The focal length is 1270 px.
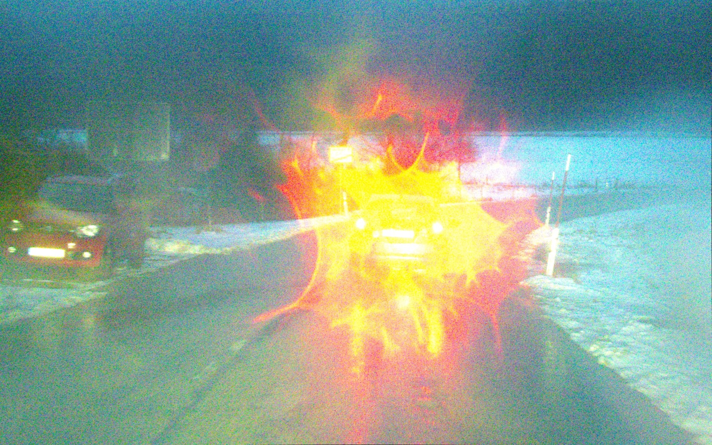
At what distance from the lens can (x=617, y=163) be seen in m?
23.8

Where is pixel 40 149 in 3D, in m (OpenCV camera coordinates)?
(-5.49, -1.19, 22.28)

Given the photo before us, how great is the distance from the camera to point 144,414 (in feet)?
27.8

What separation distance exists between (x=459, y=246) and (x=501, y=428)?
39.9 ft

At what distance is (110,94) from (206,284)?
953 cm

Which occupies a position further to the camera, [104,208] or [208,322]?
[104,208]

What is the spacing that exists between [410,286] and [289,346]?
336 inches

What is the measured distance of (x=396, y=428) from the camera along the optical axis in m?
8.25

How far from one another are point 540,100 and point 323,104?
2547 centimetres

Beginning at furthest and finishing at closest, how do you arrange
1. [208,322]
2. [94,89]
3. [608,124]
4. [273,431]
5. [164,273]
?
[94,89]
[608,124]
[164,273]
[208,322]
[273,431]

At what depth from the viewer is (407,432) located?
8261 mm

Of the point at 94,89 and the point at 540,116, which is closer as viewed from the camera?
the point at 540,116

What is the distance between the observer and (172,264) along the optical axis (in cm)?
2302

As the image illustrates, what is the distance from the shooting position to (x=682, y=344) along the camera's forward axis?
1400cm

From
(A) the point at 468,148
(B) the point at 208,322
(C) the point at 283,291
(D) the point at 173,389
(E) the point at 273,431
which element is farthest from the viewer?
(A) the point at 468,148

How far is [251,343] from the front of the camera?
1239cm

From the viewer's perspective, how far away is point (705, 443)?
8.13 metres

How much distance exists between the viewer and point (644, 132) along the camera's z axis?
23639mm

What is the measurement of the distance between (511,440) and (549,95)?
53.5 ft

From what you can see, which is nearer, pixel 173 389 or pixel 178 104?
pixel 173 389

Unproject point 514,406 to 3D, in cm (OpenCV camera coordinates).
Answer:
(115, 134, 912)

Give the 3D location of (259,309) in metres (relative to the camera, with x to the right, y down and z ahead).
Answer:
(-1.19, 1.13, 15.95)

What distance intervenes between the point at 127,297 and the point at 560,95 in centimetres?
940
